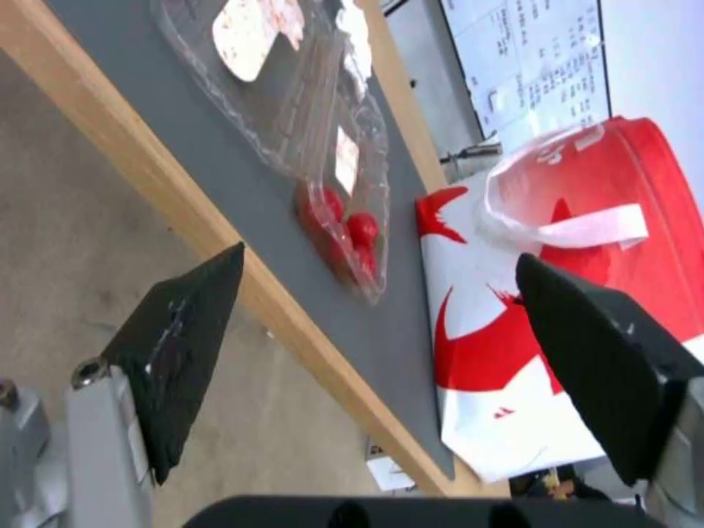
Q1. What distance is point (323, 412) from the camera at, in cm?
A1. 153.7 cm

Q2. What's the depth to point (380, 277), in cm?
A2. 29.1 cm

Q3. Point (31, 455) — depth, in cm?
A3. 6.9 cm

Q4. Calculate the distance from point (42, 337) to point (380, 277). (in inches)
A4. 31.7 in

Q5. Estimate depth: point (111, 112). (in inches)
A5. 6.1 in

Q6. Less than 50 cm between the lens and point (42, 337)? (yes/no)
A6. No

